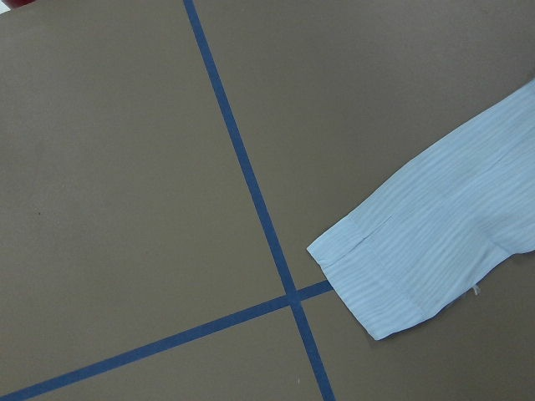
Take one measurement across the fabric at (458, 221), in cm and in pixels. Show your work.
Actual size ≈ 11.9 cm
Opposite edges: (415, 157), (490, 269)
Size in pixels = √((490 − 415)² + (269 − 157)²) = 135 px
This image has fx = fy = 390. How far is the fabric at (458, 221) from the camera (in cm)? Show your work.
Depth = focal length × actual size ÷ size in pixels = 390 × 11.9 ÷ 135 = 34.4 cm
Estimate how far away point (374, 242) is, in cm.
35.2
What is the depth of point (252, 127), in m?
0.384
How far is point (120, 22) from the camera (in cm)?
41.7
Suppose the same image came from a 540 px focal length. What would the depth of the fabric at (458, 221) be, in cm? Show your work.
Depth = focal length × actual size ÷ size in pixels = 540 × 11.9 ÷ 135 = 47.6 cm
